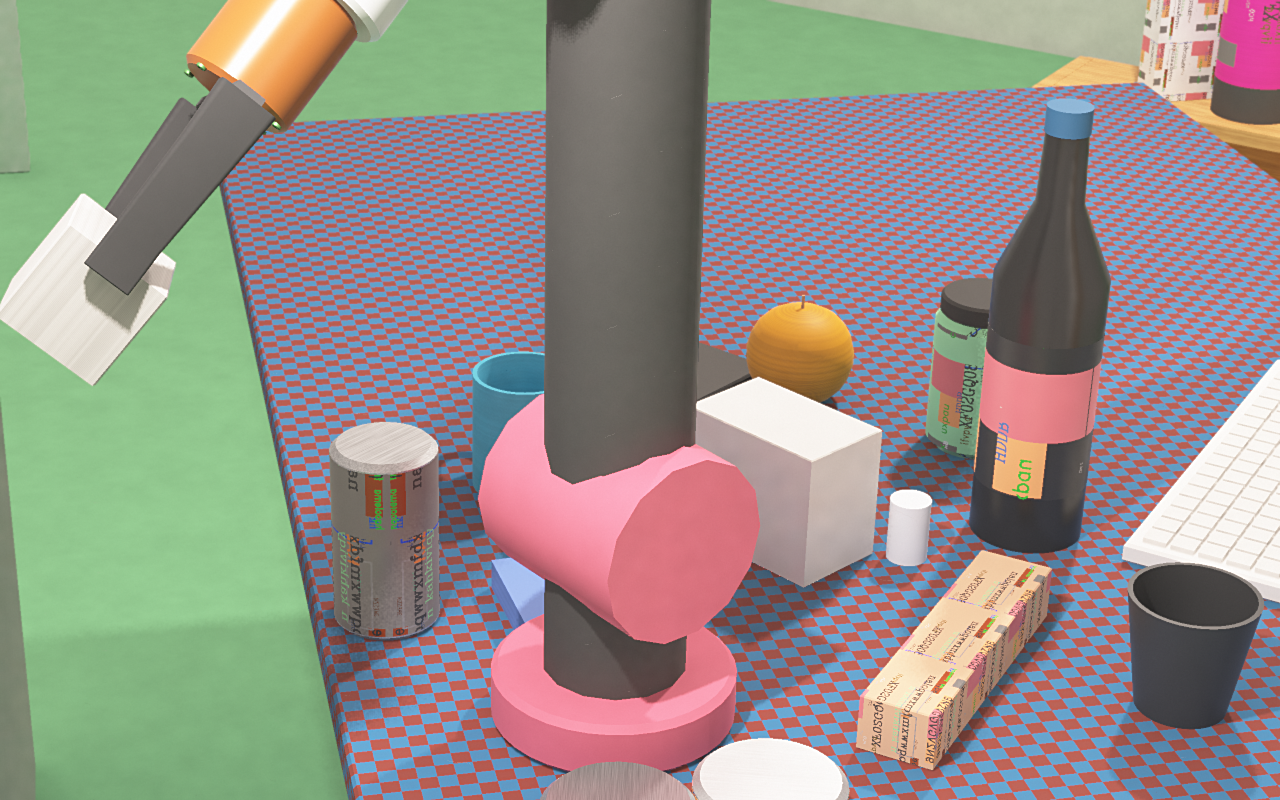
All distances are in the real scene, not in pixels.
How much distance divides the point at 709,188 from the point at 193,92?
2737 mm

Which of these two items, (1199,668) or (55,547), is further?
(55,547)

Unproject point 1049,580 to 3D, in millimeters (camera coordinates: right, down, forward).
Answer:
(259, 114, 1506)

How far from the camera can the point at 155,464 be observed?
3.28 m

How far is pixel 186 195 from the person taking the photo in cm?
103.9

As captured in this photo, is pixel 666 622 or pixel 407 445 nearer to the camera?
pixel 666 622

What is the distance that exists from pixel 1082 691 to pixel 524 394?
1.383ft

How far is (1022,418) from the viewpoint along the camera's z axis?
1558 mm

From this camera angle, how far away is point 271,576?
3005 mm

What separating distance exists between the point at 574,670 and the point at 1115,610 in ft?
1.27

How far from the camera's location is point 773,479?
1.54 m

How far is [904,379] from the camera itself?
1845 mm

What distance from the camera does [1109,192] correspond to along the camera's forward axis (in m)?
2.24

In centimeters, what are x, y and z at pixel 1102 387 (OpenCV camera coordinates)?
(35.7, -1.0, 184.2)

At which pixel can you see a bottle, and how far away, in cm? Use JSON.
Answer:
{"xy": [1043, 355], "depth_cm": 153.5}

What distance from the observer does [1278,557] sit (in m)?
1.57

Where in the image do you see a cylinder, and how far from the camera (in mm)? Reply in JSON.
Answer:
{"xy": [908, 527], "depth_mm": 1564}

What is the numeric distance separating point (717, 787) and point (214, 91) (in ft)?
1.56

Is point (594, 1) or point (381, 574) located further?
point (381, 574)
